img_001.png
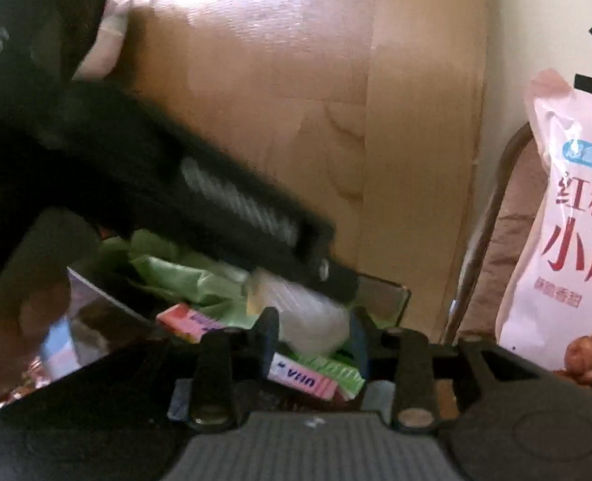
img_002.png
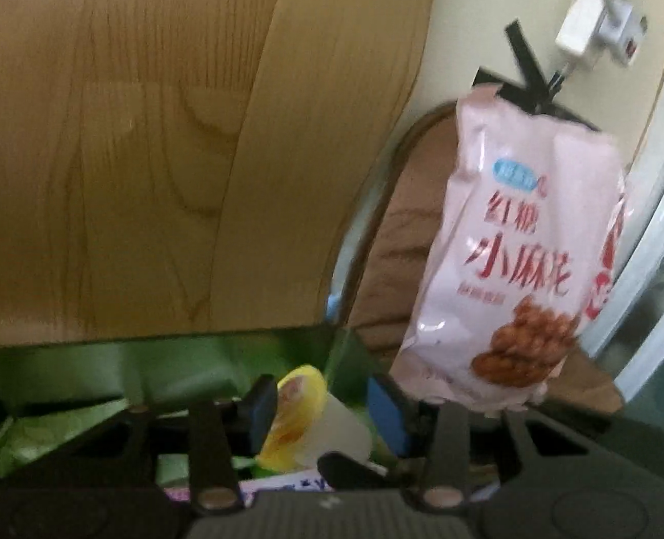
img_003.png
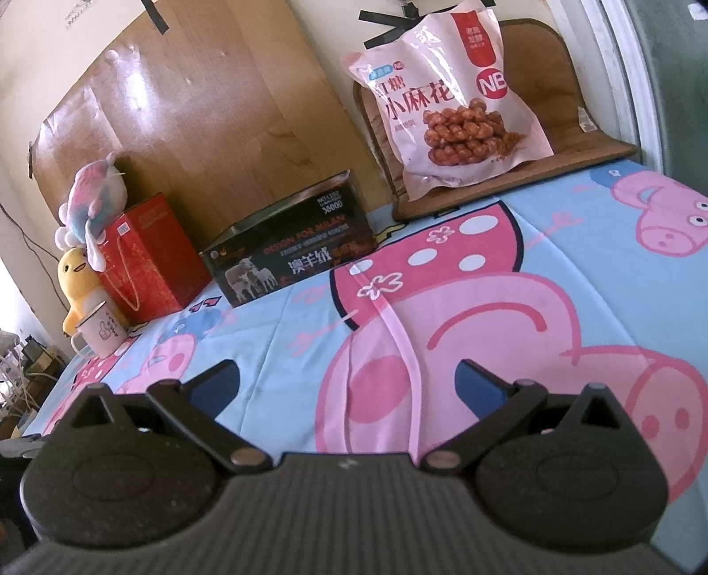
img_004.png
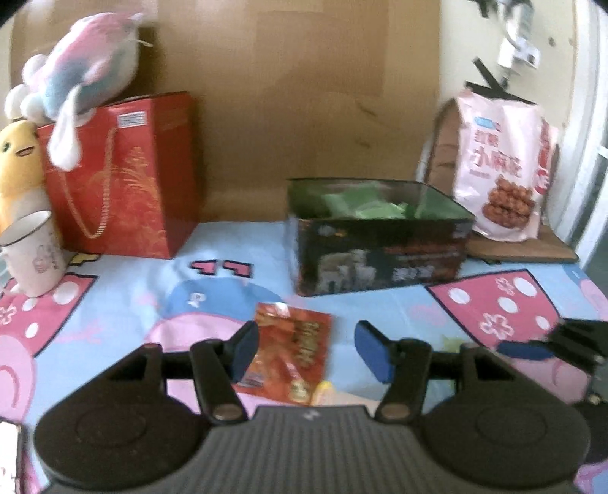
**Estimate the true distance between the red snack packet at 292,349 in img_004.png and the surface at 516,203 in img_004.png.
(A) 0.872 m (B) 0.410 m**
B

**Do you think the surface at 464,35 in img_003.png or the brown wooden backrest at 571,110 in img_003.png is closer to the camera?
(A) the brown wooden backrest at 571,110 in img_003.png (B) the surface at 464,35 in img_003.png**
B

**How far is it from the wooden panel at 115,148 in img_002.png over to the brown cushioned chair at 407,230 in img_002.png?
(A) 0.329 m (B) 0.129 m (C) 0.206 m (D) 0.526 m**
C

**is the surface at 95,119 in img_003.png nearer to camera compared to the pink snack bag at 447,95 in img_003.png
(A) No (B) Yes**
A

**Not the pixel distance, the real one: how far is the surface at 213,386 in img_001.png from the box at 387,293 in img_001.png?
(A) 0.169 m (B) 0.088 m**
A

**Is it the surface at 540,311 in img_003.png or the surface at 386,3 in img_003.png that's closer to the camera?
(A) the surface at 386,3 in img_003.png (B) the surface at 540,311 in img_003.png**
B

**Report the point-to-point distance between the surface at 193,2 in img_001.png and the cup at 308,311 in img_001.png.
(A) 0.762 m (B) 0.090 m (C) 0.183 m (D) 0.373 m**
D

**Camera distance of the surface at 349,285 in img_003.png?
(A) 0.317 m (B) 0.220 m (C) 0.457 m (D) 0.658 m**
A

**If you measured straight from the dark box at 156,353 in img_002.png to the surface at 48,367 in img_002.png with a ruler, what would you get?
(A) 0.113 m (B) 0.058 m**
B

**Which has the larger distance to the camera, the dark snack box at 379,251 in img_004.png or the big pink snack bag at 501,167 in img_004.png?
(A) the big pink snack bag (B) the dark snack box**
A

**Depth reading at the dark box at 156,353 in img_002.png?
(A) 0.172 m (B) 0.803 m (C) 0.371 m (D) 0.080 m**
A

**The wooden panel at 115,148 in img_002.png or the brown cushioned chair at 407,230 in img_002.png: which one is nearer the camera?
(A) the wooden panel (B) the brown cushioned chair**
A

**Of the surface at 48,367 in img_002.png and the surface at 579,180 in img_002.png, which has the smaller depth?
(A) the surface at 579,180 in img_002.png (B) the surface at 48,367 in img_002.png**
B

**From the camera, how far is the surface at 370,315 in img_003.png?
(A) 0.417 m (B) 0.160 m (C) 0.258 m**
C

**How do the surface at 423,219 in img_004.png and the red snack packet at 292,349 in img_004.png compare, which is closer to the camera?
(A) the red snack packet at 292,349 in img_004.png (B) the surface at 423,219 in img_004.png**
A

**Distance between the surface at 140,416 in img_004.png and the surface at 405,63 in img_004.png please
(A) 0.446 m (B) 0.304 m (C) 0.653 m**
A

